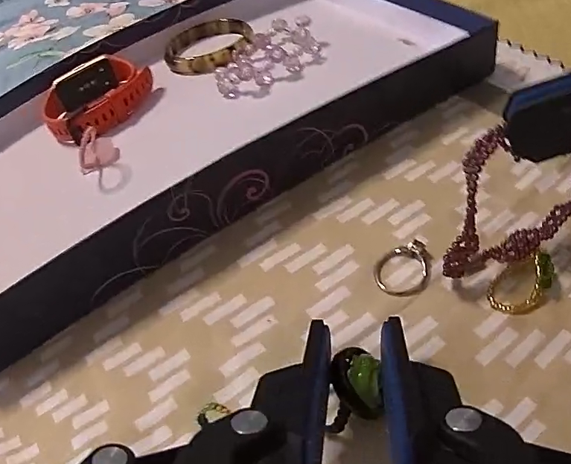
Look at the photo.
[request] Estimate the distance between the camera and the spot at pixel (429, 376).
A) 20.2 centimetres
B) 9.3 centimetres
[reply] B
[request] Calculate the distance from the spot at pixel (348, 233) to the spot at pixel (409, 254).
A) 0.4 centimetres
B) 0.7 centimetres
C) 1.3 centimetres
D) 2.5 centimetres
[reply] D
[request] Find the real distance, not the image one, between the spot at pixel (429, 376) and the spot at pixel (524, 291).
A) 6.9 centimetres
B) 14.0 centimetres
[reply] A
[request] So how far away from us is the spot at pixel (245, 55) in this picture?
A) 15.4 centimetres
B) 26.8 centimetres
C) 8.8 centimetres
[reply] B
[request] The spot at pixel (524, 291) is it farther from camera than the spot at pixel (271, 142)?
A) Yes
B) No
[reply] B
[request] I need to know: is the spot at pixel (409, 254) over 25 centimetres from the camera?
A) No
B) Yes
[reply] A
[request] Tell me how far it is between the spot at pixel (328, 293) and the spot at pixel (245, 55).
A) 8.9 centimetres
B) 4.5 centimetres
C) 34.6 centimetres
D) 17.6 centimetres
[reply] D
[request] Find the depth of the spot at pixel (348, 233).
A) 70.0 centimetres
B) 17.2 centimetres
C) 141.3 centimetres
D) 34.7 centimetres
[reply] B
